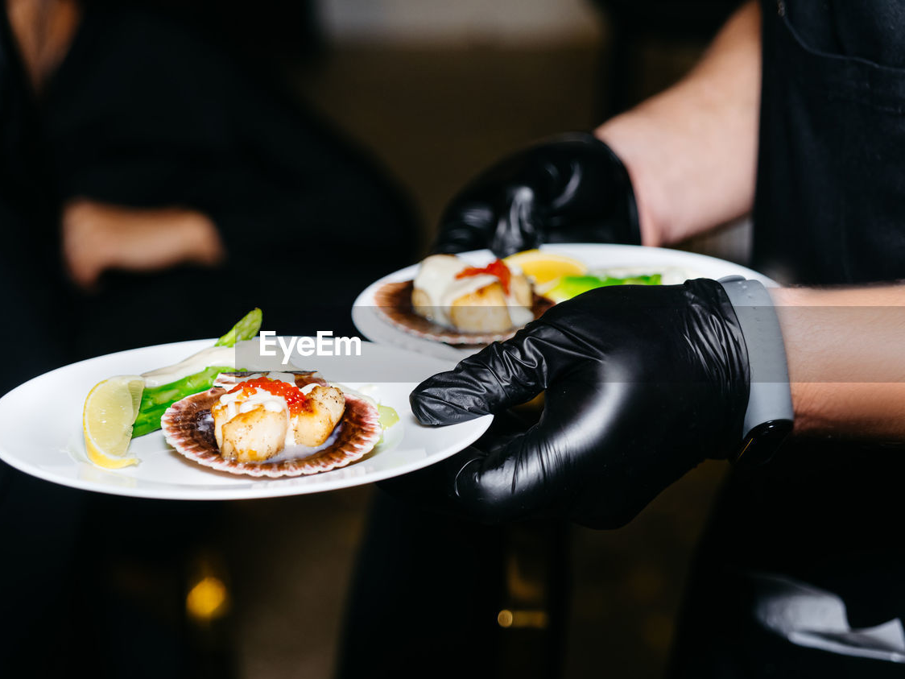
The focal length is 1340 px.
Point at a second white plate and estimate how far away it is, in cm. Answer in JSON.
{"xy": [172, 475], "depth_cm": 54.3}
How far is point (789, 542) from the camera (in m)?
0.686
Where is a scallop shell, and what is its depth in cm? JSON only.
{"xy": [332, 453], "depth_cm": 56.0}
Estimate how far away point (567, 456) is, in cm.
53.5
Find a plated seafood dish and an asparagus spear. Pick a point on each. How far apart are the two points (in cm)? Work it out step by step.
Plated seafood dish: at (234, 415), depth ≈ 56.8 cm
Asparagus spear: at (192, 381), depth ≈ 60.9 cm
Offset in the image plane ≈ 2.7 cm
Depth offset = 60.9 - 56.8 = 4.1 cm
Total distance = sqrt(offset in the image plane^2 + depth offset^2) = sqrt(2.7^2 + 4.1^2) = 4.9 cm
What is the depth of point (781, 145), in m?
0.718
